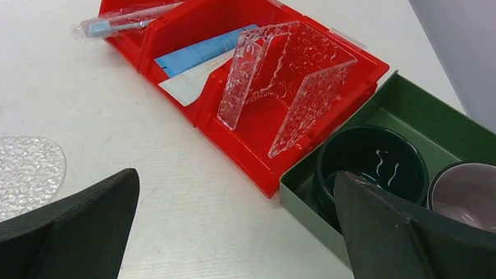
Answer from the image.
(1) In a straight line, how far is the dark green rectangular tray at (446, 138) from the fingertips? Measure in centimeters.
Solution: 30.8 cm
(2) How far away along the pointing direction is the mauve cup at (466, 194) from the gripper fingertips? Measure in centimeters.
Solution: 6.5 cm
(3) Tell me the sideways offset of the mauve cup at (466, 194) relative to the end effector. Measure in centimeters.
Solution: right by 20.6 cm
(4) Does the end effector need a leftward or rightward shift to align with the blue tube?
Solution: left
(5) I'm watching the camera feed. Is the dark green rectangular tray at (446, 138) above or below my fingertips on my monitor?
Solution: above
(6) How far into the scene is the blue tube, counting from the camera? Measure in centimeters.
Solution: 40.6 cm
